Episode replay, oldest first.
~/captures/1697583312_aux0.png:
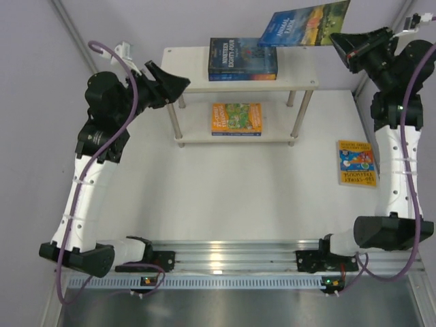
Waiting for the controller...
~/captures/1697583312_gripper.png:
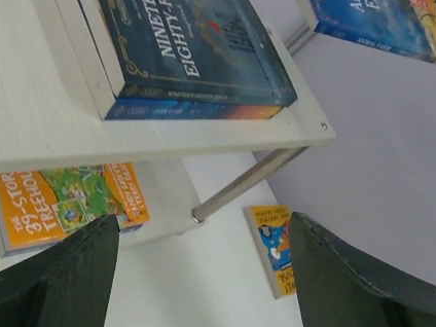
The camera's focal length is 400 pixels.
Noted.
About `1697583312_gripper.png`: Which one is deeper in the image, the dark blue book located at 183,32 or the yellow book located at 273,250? the yellow book
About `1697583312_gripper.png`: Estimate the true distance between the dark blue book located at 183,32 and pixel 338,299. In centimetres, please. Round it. roughly 30 centimeters
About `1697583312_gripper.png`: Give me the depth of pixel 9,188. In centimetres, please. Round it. roughly 47 centimeters
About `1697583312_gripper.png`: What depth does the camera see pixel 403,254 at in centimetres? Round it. roughly 83 centimeters
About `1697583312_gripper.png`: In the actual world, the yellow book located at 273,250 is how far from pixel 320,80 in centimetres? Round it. roughly 40 centimeters
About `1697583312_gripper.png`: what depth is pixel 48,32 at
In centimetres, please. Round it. roughly 31 centimeters
